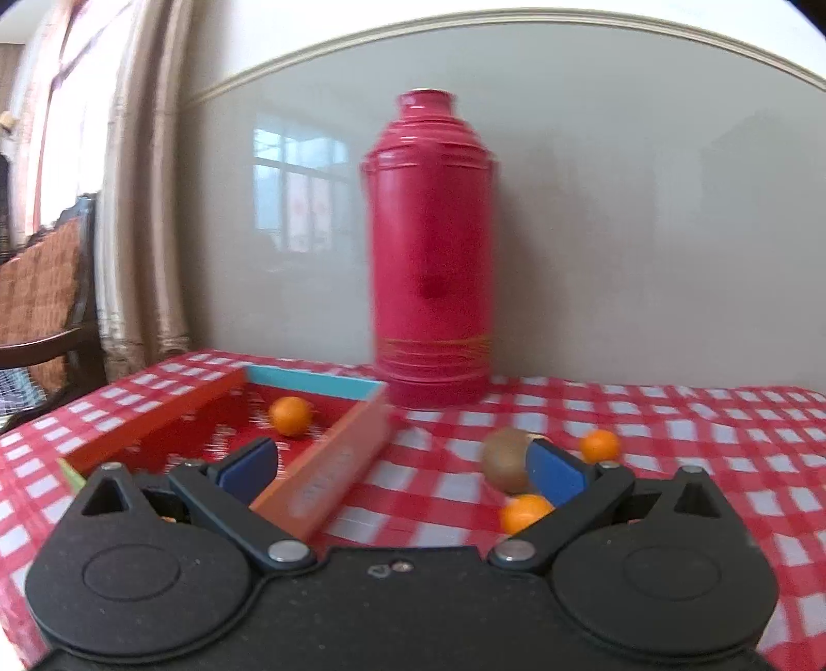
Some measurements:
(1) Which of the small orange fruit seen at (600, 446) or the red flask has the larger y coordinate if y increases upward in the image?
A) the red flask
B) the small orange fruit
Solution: A
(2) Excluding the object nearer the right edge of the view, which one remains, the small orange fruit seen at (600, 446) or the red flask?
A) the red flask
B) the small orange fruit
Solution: A
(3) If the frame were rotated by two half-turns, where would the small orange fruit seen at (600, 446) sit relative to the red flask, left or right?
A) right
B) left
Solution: A
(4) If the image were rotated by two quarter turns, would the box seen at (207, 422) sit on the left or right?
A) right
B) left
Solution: A
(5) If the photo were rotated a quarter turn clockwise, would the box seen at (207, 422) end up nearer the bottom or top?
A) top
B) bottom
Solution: A
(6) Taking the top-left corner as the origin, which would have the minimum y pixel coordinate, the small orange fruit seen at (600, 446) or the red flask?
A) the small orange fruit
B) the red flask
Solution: B
